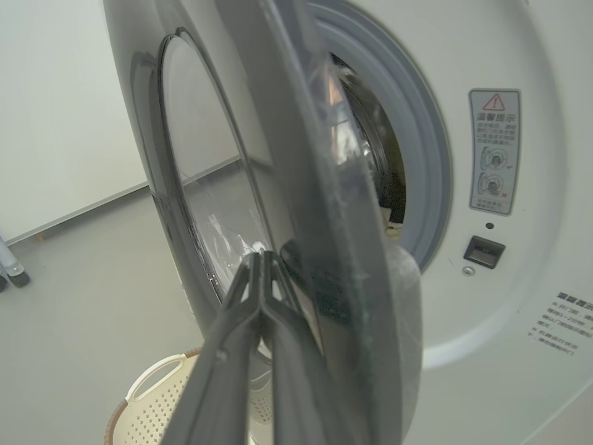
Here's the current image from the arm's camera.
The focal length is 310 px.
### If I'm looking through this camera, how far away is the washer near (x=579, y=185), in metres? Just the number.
0.177

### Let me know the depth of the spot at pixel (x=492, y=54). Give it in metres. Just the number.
0.177

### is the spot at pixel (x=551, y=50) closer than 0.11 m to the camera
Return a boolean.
False

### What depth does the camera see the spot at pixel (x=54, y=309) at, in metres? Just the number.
0.769

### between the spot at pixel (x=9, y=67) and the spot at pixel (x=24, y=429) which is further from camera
spot at pixel (x=9, y=67)

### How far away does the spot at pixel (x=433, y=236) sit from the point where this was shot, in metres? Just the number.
0.253

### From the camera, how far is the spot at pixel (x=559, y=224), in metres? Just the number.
0.195

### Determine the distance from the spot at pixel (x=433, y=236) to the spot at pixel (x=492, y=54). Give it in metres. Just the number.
0.129

